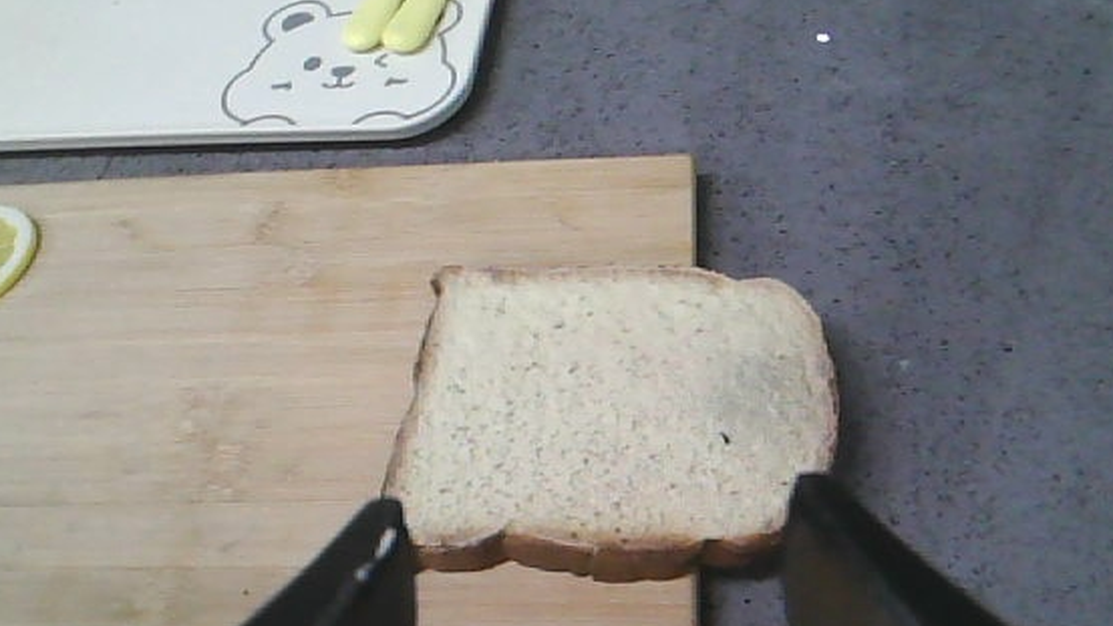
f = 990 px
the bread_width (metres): 0.136
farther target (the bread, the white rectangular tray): white rectangular tray
